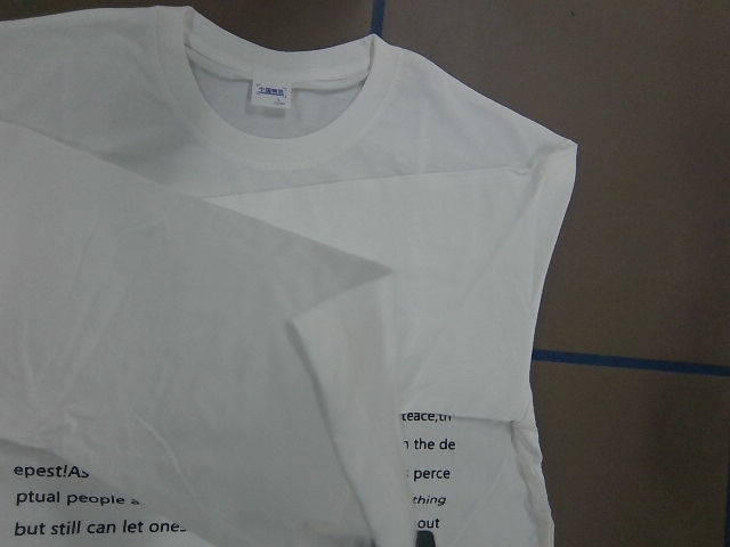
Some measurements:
> What's the camera depth reading for the surface at column 118, row 52?
40cm, roughly.
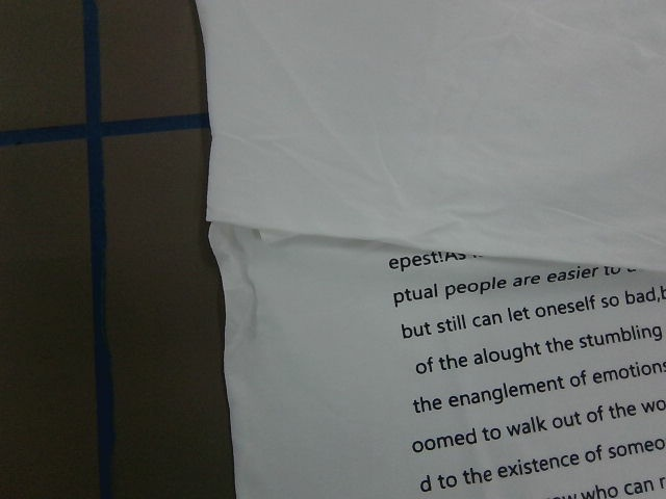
> What's the camera depth reading for the surface at column 353, row 438?
28cm, roughly.
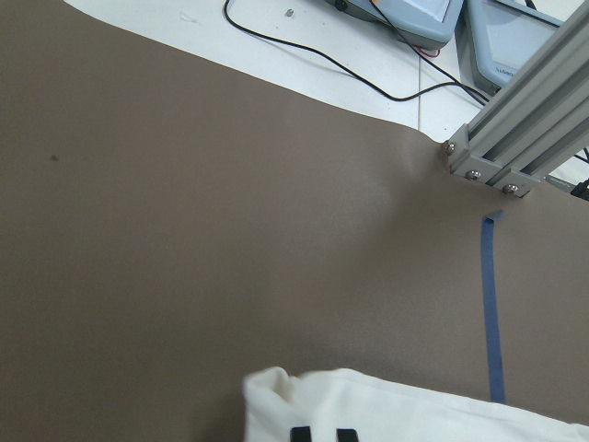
> What's the camera depth reading for the surface at column 422, row 97?
53cm, roughly.
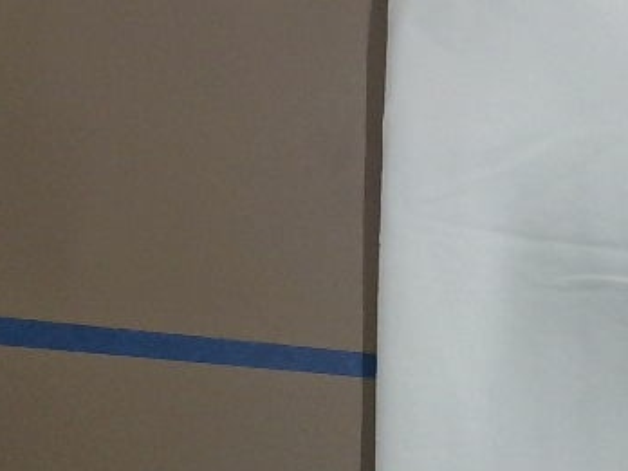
> What's the camera depth reading for the surface at column 170, row 354?
32cm, roughly.
